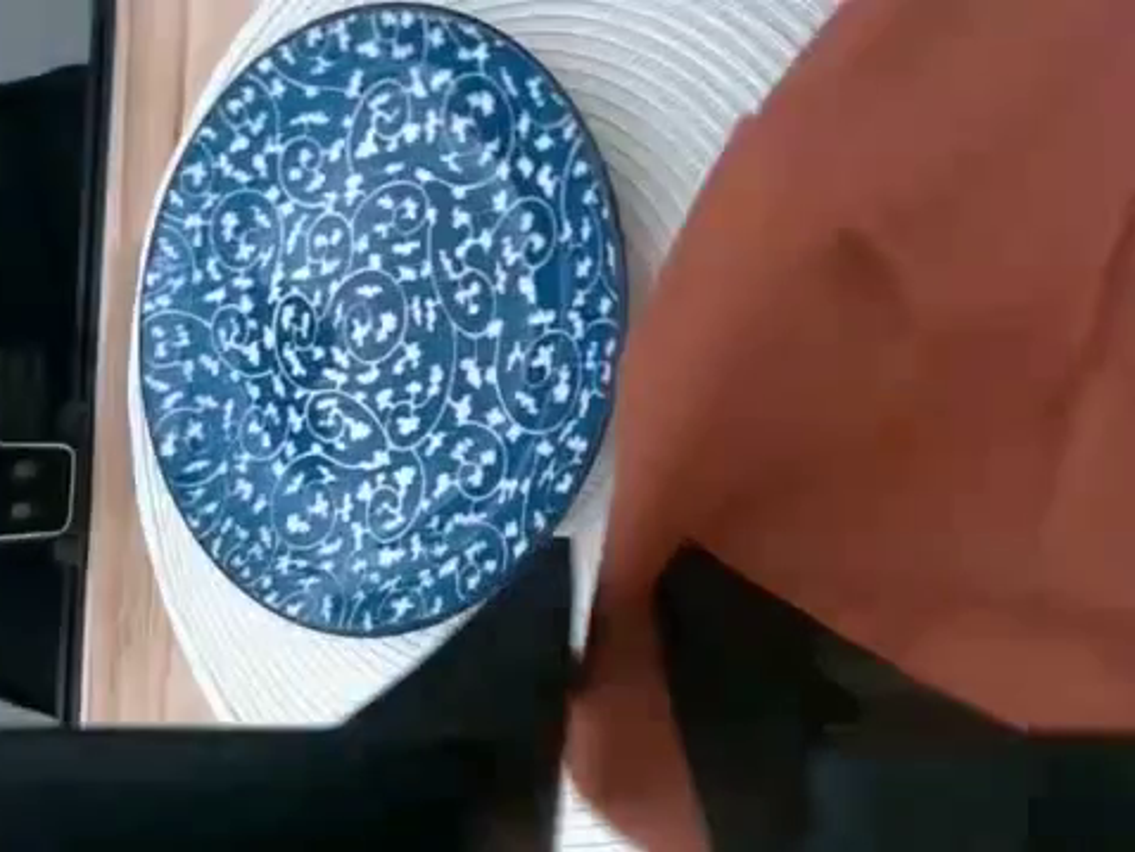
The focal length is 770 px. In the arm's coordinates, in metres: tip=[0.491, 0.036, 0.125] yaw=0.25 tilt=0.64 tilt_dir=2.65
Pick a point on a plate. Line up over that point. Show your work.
Plate: pixel (383, 276)
Spot straight below the gripper: (771, 522)
Error right in the picture ≈ -0.131 m
Error up in the picture ≈ 0.081 m
Picture right, in the arm's axes = (cos(yaw), sin(yaw)) = (cos(0.25), sin(0.25)) = (0.969, 0.247)
Picture up, in the arm's axes = (-sin(yaw), cos(yaw)) = (-0.247, 0.969)
Move = error right × picture right + error up × picture up = -0.131 × (0.969, 0.247) + 0.081 × (-0.247, 0.969) = (-0.147, 0.046) m
Target = tip + move = (0.491, 0.036) + (-0.147, 0.046) = (0.344, 0.082) m
Distance to move = √((-0.147)² + 0.046²) = 0.154 m
Lined up before the move (within 0.02 m)? 0.154 ≥ 0.02, so no
